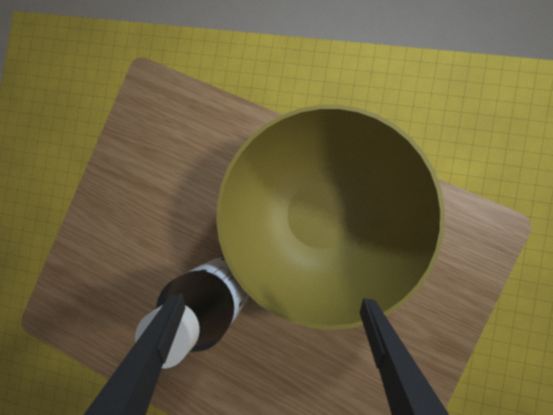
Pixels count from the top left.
Q1. Relative to the gripper's current aim, how far over and up or down is point (x=257, y=316)?
A1. 1.8 centimeters left, then 10.6 centimeters down

Q2. Need depth of the bowl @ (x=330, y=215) from the camera.
A2. 24.6 centimeters

Q3. how far is the bottle in front of gripper along the direction its pointing
A3. 1.2 centimeters

Q4. Which way, and how far, should the hand shift sideways to be centered on the bowl?
A4. 5.1 centimeters right

Q5. From the wrist cam's point of view, where is point (x=550, y=316) relative to the gripper's aim, horizontally and vertically?
A5. 23.8 centimeters right, then 8.2 centimeters down

Q6. Along the gripper's forward direction, how far do the fingertips have left to point (x=461, y=297)?
A6. 7.1 centimeters

Q7. Point (x=257, y=316) — how far ahead of the fingertips along the approach axis?
A7. 7.4 centimeters

